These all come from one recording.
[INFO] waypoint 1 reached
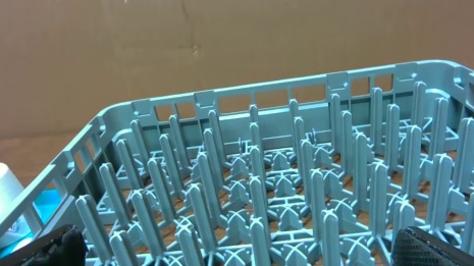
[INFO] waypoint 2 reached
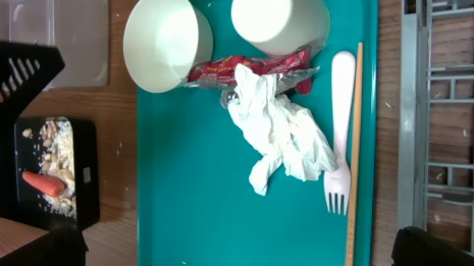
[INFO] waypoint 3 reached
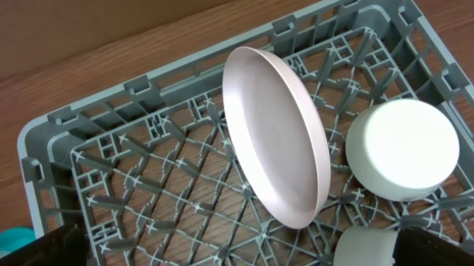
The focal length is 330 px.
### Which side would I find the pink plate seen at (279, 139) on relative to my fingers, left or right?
Right.

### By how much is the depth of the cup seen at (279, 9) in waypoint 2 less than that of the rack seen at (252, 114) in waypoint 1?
206 millimetres.

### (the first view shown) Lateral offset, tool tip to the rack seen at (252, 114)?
Right 16 millimetres.

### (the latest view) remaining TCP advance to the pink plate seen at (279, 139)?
259 millimetres.

